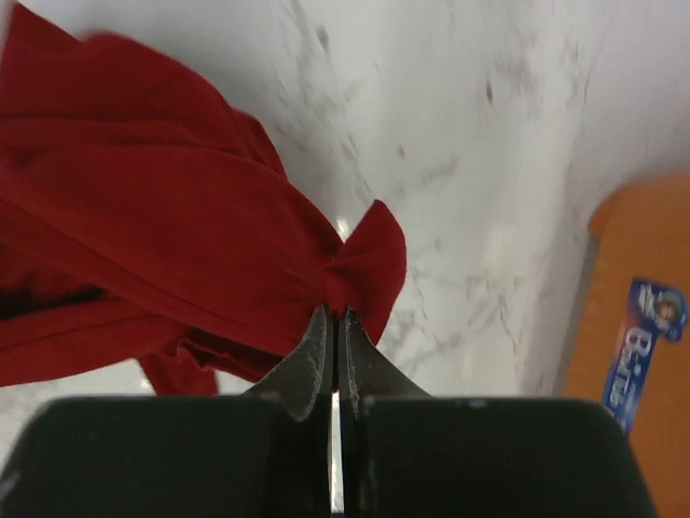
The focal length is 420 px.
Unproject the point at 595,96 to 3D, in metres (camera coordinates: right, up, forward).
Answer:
(0.199, 0.129, 0.329)

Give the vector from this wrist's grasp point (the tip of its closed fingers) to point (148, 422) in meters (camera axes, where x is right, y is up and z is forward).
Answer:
(-0.014, 0.008, -0.116)

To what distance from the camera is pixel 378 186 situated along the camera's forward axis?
12.52 inches

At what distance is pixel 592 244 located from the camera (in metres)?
0.355

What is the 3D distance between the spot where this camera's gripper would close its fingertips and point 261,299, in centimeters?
10.5

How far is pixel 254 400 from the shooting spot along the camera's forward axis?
3.5cm

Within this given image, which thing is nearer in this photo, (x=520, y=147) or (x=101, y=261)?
(x=101, y=261)

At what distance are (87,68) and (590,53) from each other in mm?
350

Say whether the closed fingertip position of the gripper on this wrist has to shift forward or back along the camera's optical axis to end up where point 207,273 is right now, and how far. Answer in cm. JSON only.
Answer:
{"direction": "forward", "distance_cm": 8.9}

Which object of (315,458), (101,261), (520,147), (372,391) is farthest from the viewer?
(520,147)

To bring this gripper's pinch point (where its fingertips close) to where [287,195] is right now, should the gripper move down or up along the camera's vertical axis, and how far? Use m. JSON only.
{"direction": "up", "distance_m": 0.059}

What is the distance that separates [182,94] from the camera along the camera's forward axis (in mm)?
249

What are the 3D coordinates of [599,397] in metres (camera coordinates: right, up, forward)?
(0.189, -0.101, 0.308)

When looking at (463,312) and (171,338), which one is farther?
(463,312)

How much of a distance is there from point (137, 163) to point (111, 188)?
2.0 cm

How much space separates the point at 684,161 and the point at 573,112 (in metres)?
0.114

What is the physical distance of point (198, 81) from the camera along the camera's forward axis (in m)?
0.252

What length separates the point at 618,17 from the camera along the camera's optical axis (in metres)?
0.319

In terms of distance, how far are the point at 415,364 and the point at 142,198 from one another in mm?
242

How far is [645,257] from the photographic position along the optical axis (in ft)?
0.931

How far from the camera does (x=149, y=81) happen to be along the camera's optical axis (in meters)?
0.245

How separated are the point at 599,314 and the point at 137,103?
1.147 feet

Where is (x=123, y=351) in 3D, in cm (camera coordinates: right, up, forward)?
(-14.3, -5.9, 27.3)

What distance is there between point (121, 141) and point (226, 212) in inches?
2.92

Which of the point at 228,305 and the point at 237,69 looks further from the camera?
the point at 237,69

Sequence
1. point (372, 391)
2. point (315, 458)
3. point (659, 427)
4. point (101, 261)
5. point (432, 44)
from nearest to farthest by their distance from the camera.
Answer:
1. point (315, 458)
2. point (372, 391)
3. point (101, 261)
4. point (659, 427)
5. point (432, 44)

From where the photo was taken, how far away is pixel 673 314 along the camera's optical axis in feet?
0.848
